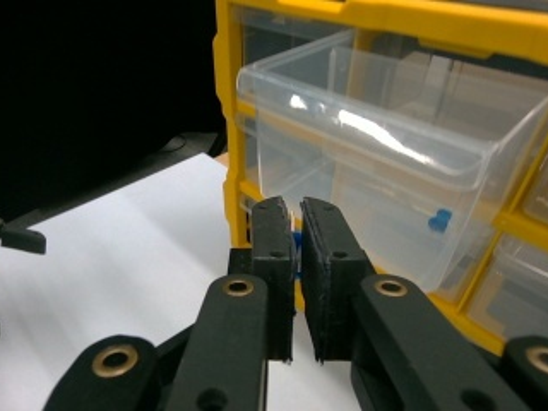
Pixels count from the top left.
- I'm trying to figure out how much farther back the surface at (x=81, y=115) is than the surface at (x=53, y=351). Any idea? Reply in plain English.
- That's about 100.0 centimeters.
- how far past the surface at (x=488, y=225) is the surface at (x=83, y=139), depth-wise
Reply in plain English.
- By about 120.8 centimeters.
- Give me the difference in range between the surface at (x=119, y=202) and the surface at (x=471, y=256), the first being farther. Reply in plain English.
- By about 32.1 centimeters.
